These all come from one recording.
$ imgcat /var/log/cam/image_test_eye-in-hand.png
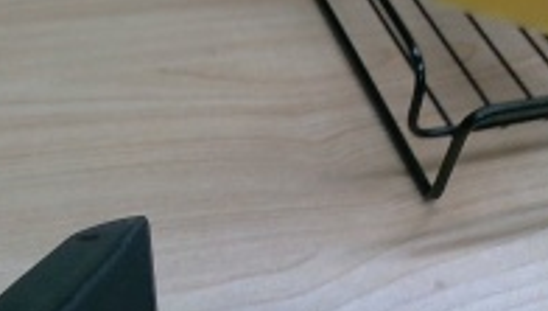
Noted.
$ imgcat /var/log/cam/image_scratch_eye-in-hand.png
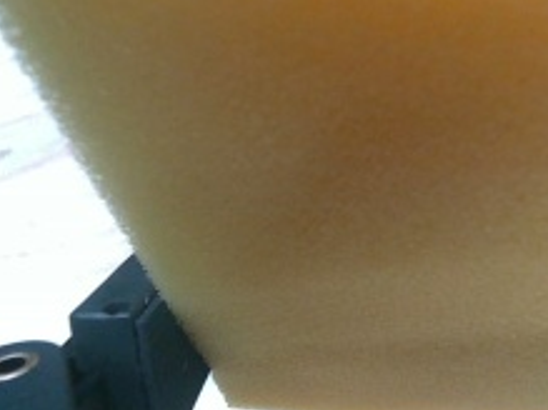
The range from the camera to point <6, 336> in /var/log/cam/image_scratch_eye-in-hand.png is 22cm.
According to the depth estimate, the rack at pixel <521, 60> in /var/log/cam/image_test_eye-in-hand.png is 28cm from the camera.
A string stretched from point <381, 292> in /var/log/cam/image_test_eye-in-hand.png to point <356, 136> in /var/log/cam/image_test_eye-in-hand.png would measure 7cm.
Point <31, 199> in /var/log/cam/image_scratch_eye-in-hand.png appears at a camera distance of 26cm.
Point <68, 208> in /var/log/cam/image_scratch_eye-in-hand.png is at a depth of 26cm.
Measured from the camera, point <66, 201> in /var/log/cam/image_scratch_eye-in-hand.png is 26cm away.
